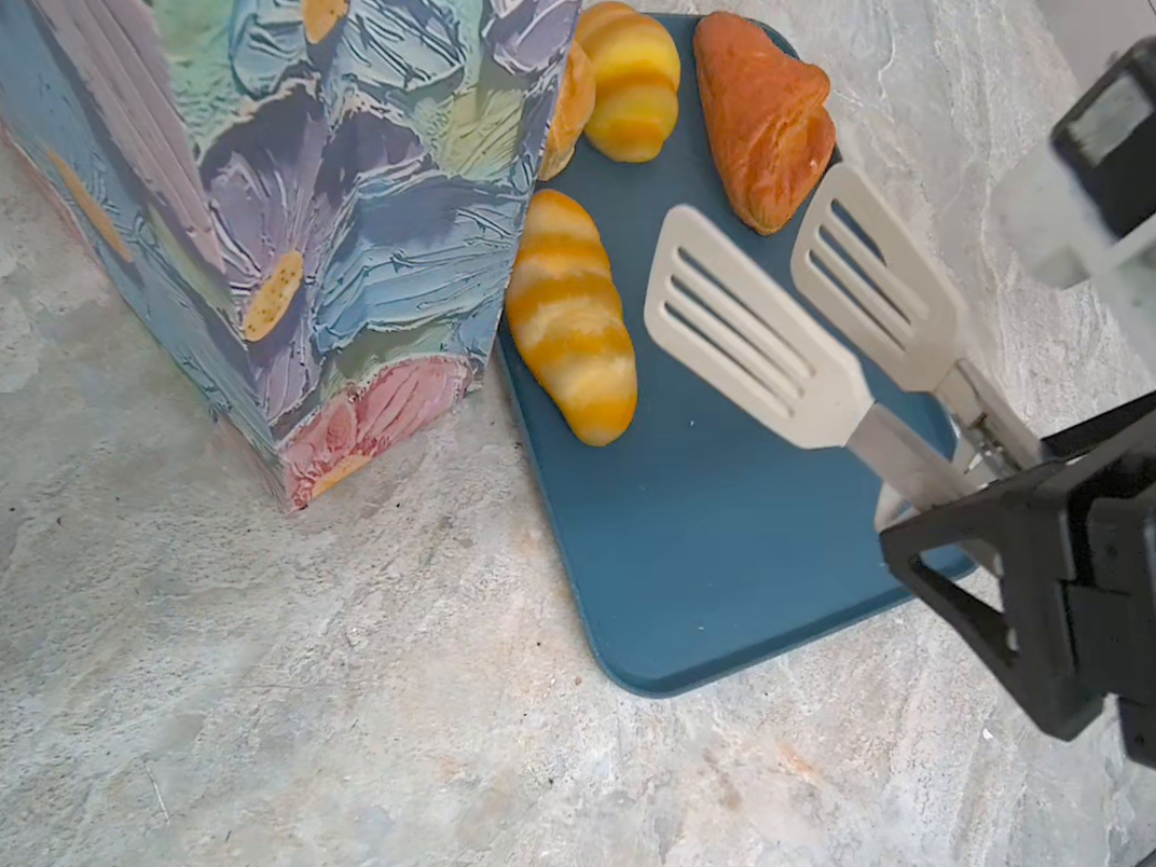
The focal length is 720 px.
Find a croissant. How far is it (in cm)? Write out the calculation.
Position in the image: (761, 90)
Opposite edges: (754, 25), (789, 220)
Apparent span = √((789 - 754)² + (220 - 25)²) = 198 px
Actual span ≈ 11.9 cm
Distance = focal length × actual span / apparent span = 720 × 11.9 / 198 = 43.3 cm
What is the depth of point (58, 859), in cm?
26.5
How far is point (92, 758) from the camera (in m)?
0.276
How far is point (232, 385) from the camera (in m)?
0.240
